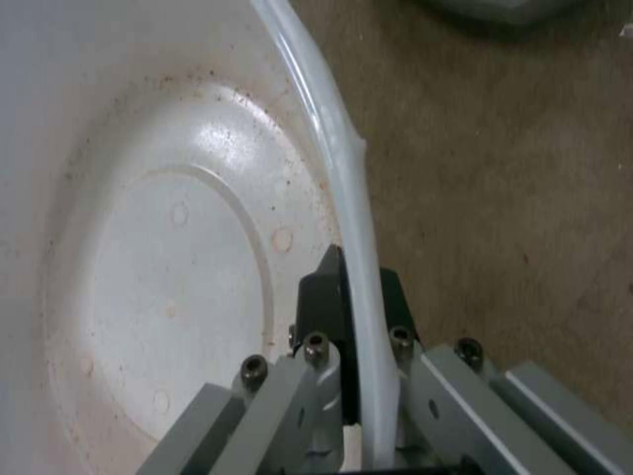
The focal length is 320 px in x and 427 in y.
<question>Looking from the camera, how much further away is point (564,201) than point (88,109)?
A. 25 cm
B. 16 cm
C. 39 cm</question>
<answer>C</answer>
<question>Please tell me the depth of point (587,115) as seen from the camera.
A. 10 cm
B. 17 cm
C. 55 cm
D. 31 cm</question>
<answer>C</answer>
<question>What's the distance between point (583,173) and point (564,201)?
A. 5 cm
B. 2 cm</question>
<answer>A</answer>
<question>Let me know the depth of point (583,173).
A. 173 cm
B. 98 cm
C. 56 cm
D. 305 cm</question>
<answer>C</answer>
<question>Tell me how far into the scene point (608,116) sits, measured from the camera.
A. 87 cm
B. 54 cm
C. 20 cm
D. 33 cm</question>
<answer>B</answer>
